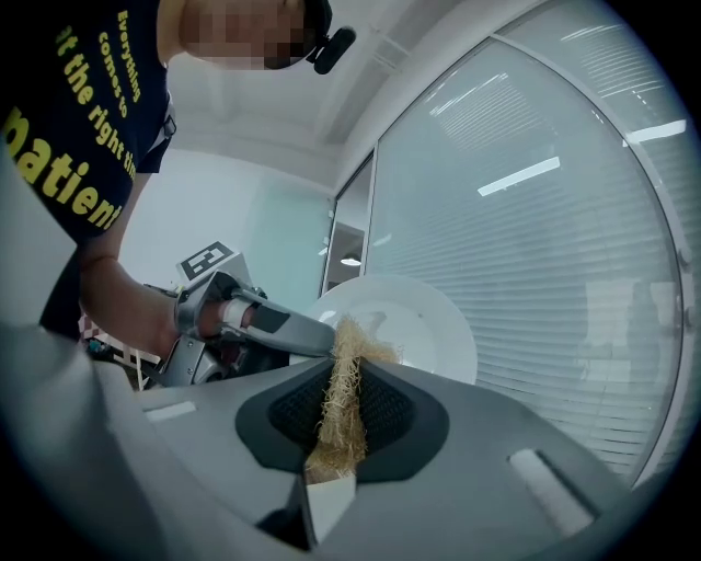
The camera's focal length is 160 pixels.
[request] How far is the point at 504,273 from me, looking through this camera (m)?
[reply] About 0.312 m.
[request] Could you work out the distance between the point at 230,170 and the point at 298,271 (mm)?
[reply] approx 1388 mm
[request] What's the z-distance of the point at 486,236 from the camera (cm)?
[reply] Somewhere near 36.6 cm.
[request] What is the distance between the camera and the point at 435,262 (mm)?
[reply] Roughly 516 mm from the viewpoint.
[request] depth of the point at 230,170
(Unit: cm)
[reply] It's about 138.6 cm away.
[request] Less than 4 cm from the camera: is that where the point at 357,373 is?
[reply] no
